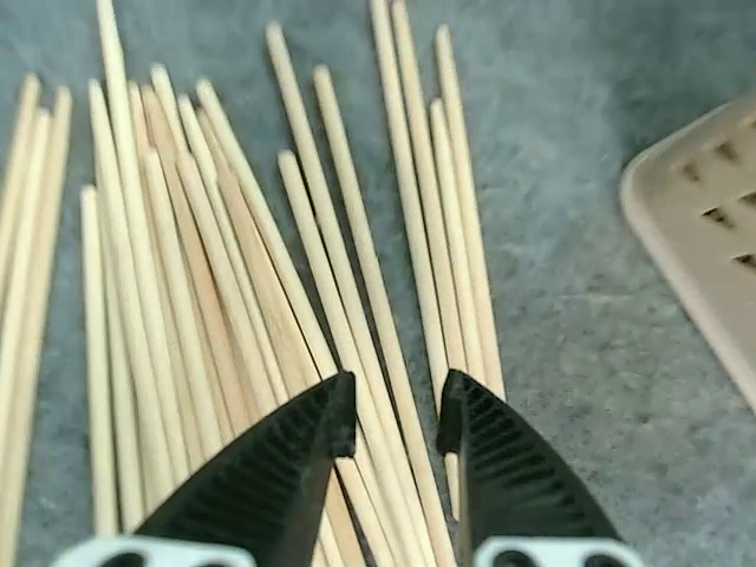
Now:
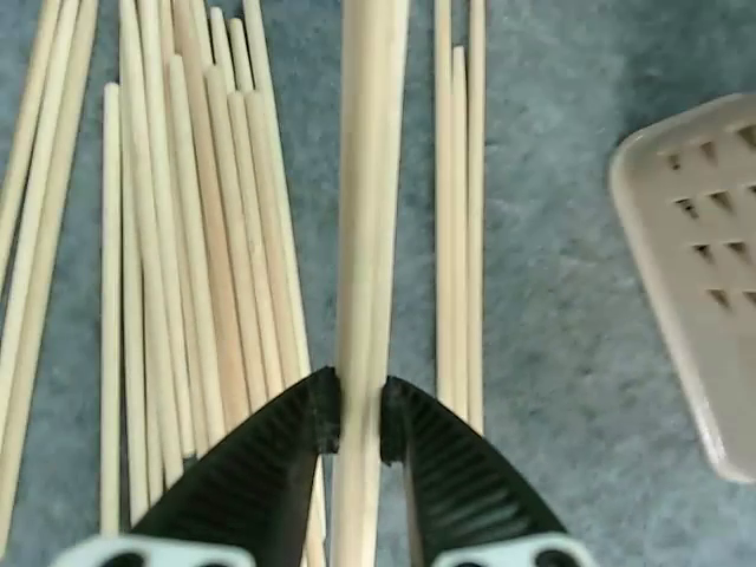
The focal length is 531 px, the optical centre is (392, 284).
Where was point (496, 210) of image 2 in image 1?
[507, 256]
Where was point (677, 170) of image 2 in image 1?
[697, 180]
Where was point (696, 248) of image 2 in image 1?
[739, 260]
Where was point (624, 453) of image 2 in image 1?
[710, 509]
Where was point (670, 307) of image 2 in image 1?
[721, 331]
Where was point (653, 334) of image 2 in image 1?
[710, 365]
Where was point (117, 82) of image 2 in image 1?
[93, 183]
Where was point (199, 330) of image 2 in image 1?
[199, 433]
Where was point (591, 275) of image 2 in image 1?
[625, 309]
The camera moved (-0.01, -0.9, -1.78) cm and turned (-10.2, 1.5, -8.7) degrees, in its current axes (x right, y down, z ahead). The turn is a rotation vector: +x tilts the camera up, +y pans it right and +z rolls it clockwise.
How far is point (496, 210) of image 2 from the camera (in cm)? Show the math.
Same point in image 1: (507, 256)
Lens distortion: small
With the camera's turn undone = (507, 256) rotated by (10.2, -1.5, 8.7) degrees = (505, 177)
Shift in y = 177 - 210 = -33 px
Pixels from centre = 177 - 284 = -107 px
Depth = (focal length · move down - pixels from centre · move ahead) / shift = (531 · (-0.9) - (-107) · (-1.78)) / (-33) = (-477.9 - 190.46) / (-33) = -668.36 / (-33) = 20.3 cm
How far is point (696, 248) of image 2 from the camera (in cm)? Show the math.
Same point in image 1: (739, 260)
Lens distortion: small
With the camera's turn undone = (739, 260) rotated by (10.2, -1.5, 8.7) degrees = (731, 217)
Shift in x = 731 - 696 = 35 px
Pixels from centre = 731 - 392 = 339 px
Depth = (focal length · move right - pixels from centre · move ahead) / shift = (531 · (-0.01) - 339 · (-1.78)) / 35 = (-5.31 - (-603.42)) / 35 = 598.11 / 35 = 17.1 cm
